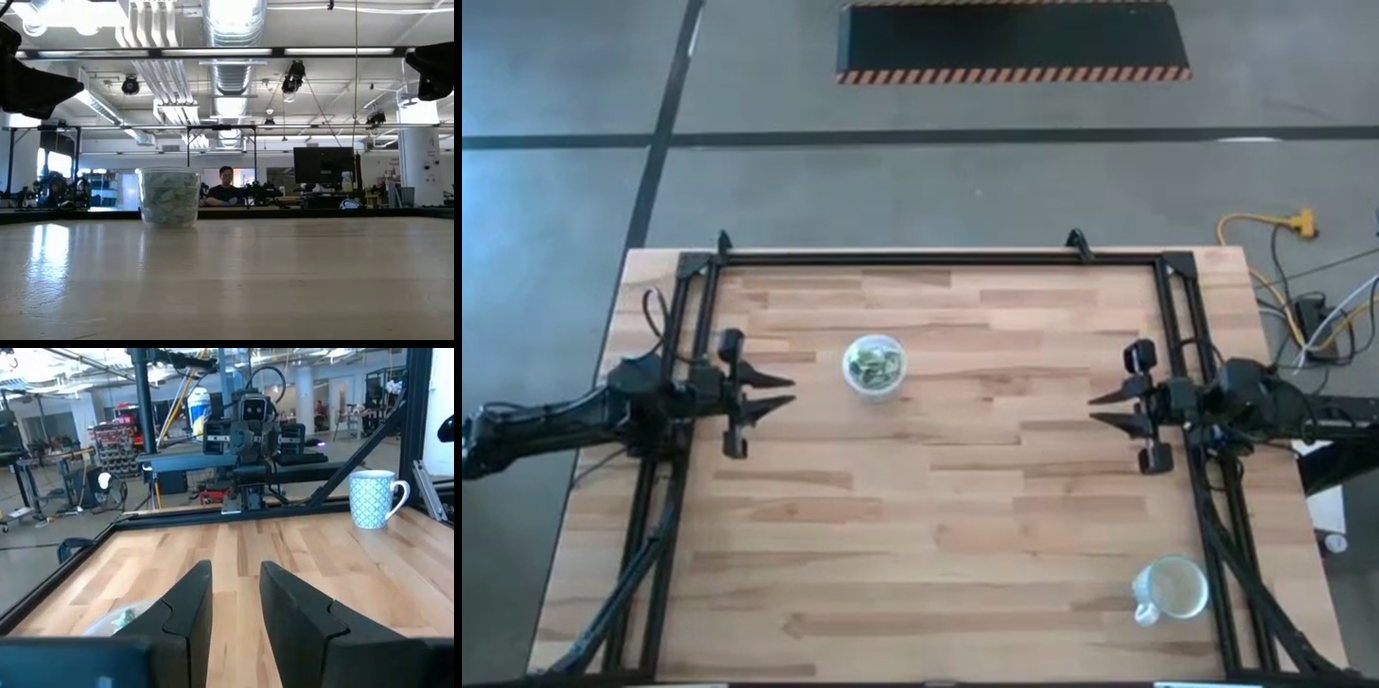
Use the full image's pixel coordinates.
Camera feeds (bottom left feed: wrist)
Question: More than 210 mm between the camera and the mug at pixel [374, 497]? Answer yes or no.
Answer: Yes.

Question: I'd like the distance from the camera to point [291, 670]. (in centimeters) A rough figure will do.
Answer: About 8 cm.

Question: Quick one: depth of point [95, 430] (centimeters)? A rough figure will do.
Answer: About 328 cm.

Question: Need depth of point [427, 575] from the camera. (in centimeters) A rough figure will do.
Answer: About 37 cm.

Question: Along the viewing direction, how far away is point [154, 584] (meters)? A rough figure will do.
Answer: About 0.39 m.

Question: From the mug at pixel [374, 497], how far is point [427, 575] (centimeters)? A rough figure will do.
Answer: About 16 cm.

